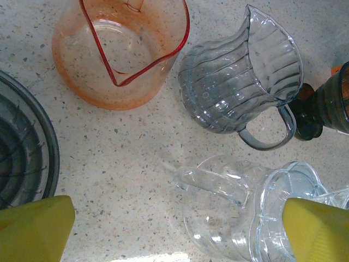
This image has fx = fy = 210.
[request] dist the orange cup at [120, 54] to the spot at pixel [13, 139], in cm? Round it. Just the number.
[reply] 13
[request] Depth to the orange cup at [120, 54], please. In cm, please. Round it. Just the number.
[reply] 22
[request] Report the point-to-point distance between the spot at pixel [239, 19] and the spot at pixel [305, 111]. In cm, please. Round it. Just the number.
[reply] 17
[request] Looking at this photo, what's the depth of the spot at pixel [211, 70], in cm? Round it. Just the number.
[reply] 20
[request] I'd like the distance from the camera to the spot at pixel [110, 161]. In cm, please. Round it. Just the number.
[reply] 20
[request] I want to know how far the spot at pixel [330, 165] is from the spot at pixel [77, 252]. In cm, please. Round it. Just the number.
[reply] 41
